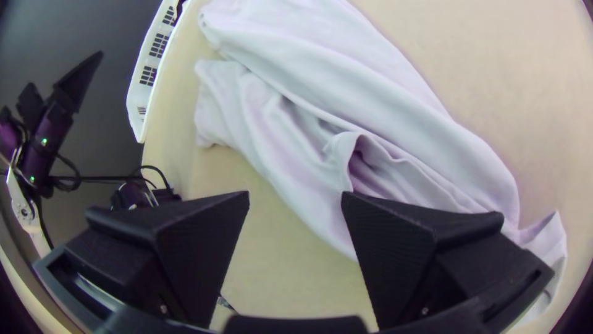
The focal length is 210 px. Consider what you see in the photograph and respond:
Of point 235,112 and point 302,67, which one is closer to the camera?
point 302,67

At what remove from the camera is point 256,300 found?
10.19 inches

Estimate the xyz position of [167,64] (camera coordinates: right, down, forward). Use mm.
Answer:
(-321, -191, 431)

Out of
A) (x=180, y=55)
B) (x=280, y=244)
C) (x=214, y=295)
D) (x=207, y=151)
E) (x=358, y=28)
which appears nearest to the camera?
(x=214, y=295)

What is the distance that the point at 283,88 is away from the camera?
0.676 ft

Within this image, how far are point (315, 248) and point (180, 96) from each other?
1.207 feet

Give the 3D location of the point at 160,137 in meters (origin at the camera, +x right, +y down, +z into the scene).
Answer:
(-0.316, -0.011, 0.421)

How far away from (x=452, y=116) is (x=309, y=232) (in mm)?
187

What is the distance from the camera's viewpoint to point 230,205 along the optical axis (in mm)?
80

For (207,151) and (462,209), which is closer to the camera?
(462,209)

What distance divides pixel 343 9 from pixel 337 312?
351mm

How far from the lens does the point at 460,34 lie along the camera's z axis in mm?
141

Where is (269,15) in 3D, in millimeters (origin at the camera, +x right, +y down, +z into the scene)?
(-33, -154, 225)

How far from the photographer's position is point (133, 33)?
722mm

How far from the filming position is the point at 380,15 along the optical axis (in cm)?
18.4

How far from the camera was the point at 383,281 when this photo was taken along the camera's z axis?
0.061 m

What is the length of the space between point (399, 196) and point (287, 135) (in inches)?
4.34

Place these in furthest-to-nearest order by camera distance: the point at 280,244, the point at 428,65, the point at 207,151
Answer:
the point at 207,151, the point at 280,244, the point at 428,65

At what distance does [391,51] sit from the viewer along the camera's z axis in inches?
6.79

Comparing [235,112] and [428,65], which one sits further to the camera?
[235,112]

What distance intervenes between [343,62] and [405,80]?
2.33 inches

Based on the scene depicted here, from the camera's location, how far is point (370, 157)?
5.82 inches

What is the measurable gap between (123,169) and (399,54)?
1349 mm
